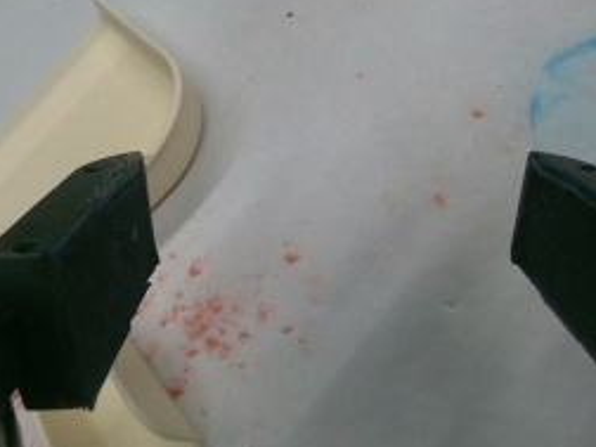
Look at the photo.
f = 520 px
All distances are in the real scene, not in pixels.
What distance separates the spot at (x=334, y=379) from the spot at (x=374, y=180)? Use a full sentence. As the crow flies, the spot at (x=334, y=379) to the spot at (x=374, y=180) is 5.8 cm.
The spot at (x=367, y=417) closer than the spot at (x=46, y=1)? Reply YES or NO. YES
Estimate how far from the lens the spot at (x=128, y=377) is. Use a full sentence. The distance between the camera and the spot at (x=128, y=377) comes out to 14.0 cm.
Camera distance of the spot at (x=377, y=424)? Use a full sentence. The spot at (x=377, y=424) has a depth from the camera of 12.6 cm.
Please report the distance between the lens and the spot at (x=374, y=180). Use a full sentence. The spot at (x=374, y=180) appears at a camera distance of 15.2 cm.
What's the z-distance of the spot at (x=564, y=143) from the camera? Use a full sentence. The depth of the spot at (x=564, y=143) is 13.6 cm.
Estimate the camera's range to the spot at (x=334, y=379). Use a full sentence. Seen from the camera, the spot at (x=334, y=379) lies at a depth of 13.4 cm.
